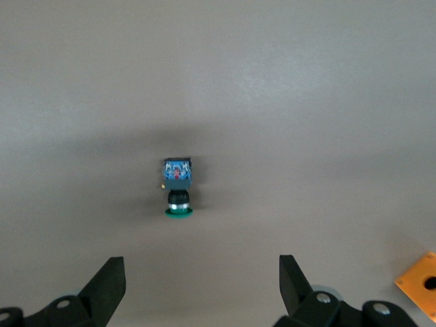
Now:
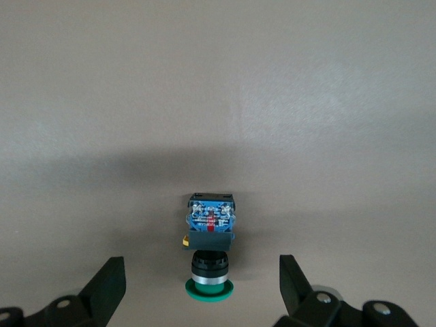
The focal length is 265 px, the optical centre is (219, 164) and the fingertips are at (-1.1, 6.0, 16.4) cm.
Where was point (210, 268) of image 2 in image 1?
[178, 199]
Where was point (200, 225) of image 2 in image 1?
[170, 176]
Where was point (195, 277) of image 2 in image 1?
[170, 205]
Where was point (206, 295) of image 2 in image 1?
[176, 214]
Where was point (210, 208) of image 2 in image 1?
[175, 165]
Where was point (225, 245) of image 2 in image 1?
[186, 186]
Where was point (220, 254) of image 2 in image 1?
[183, 191]
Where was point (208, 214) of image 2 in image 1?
[175, 169]
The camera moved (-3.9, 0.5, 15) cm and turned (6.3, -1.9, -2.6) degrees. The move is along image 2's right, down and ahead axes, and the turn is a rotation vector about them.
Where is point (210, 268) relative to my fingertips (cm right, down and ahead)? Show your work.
In image 1: (178, 199)
Lens distortion: small
With the camera's turn undone = (178, 199) rotated by (-6.3, 1.9, 2.6) degrees = (184, 227)
Shift in y = 227 - 268 = -41 px
Pixels from centre = 227 - 164 = 63 px
Depth = (focal length * move down - pixels from centre * move ahead) / shift = (265 * 0.5 - 63 * 15) / (-41) = (132.5 - 945) / (-41) = -812.5 / (-41) = 19.8 cm
Right of the camera = (x - centre x) * depth / focal length = (210 - 219) * 19.8 / 265 = -0.7 cm
Down from the camera = (y - centre y) * depth / focal length = (268 - 164) * 19.8 / 265 = 7.8 cm
Offset = (right, down, depth) - fingertips = (-0.7, 7.8, 19.8) - (-1.1, 6.0, 16.4) = (0.4, 1.8, 3.4) cm
Between the fingers? no
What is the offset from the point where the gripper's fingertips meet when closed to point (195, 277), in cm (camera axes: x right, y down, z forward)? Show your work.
In image 1: (170, 205)
Lens distortion: small
With the camera's turn undone = (170, 205) rotated by (-6.3, 1.9, 2.6) degrees = (176, 233)
Shift in y = 233 - 277 = -44 px
Pixels from centre = 233 - 164 = 69 px
Depth = (focal length * move down - pixels from centre * move ahead) / shift = (265 * 0.5 - 69 * 15) / (-44) = (132.5 - 1035) / (-44) = -902.5 / (-44) = 20.5 cm
Right of the camera = (x - centre x) * depth / focal length = (195 - 219) * 20.5 / 265 = -1.9 cm
Down from the camera = (y - centre y) * depth / focal length = (277 - 164) * 20.5 / 265 = 8.7 cm
Offset = (right, down, depth) - fingertips = (-1.9, 8.7, 20.5) - (-1.1, 6.0, 16.4) = (-0.8, 2.7, 4.1) cm
Between the fingers? no
